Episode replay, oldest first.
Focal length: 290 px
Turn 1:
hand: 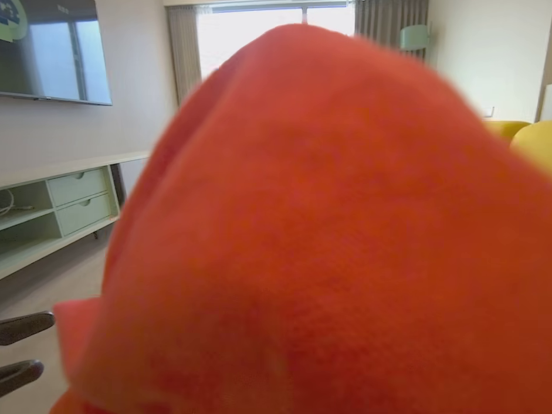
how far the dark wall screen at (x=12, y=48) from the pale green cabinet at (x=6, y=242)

0.98 metres

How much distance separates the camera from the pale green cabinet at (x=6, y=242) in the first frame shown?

1.46 metres

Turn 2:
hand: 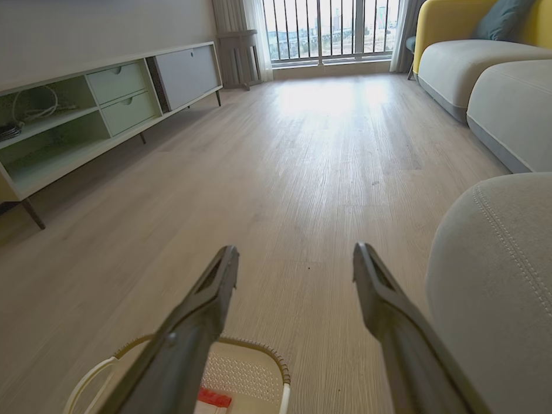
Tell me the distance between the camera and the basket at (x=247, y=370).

0.44 metres

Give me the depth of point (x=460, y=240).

0.40 metres

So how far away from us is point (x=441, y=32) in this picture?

2.23 metres

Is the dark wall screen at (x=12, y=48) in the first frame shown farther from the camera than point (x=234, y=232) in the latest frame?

Yes

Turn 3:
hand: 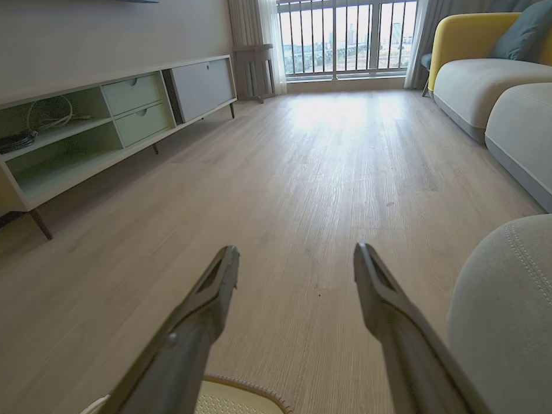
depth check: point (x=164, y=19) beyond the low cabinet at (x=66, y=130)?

Yes

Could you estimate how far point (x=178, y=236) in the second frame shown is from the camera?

1.02 metres

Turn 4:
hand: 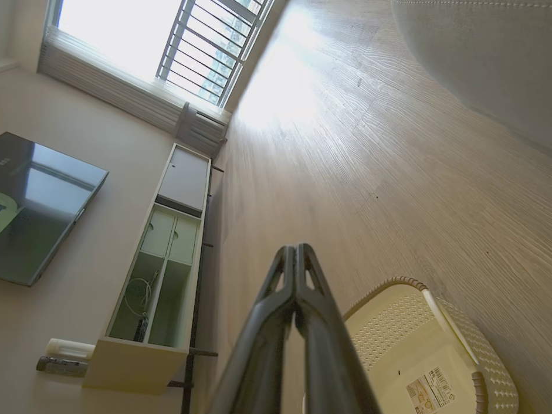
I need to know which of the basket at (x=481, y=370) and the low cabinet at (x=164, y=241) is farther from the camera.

The low cabinet

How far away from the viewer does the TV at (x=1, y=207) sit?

1.69 metres

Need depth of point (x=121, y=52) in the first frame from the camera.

2.51 metres

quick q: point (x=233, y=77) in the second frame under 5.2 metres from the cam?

Yes

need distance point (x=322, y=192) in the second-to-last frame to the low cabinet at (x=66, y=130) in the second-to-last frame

1.11 metres

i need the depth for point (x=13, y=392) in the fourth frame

1.19 metres

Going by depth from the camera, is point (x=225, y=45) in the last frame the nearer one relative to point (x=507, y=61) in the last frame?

No

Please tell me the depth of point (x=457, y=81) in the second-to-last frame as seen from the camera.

1.75 metres

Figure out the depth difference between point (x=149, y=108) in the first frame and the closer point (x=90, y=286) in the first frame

1.56 metres

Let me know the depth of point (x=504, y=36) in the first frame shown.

1.96 metres

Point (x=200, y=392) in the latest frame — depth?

1.44 metres

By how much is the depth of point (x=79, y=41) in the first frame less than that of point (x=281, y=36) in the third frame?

1.52 metres

